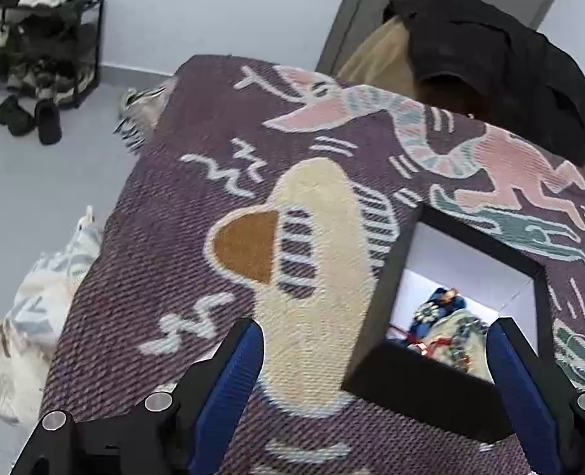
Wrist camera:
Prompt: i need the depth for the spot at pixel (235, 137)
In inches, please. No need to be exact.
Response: The spot at pixel (235, 137) sits about 13 inches away.

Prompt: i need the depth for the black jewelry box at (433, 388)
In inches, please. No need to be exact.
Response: The black jewelry box at (433, 388) sits about 7 inches away.

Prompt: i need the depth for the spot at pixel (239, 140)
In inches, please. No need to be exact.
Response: The spot at pixel (239, 140) sits about 13 inches away.

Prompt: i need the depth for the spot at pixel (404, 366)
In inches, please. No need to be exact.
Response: The spot at pixel (404, 366) sits about 7 inches away.

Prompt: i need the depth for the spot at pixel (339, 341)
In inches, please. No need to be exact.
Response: The spot at pixel (339, 341) sits about 9 inches away.

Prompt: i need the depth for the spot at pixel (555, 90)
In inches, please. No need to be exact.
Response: The spot at pixel (555, 90) sits about 22 inches away.

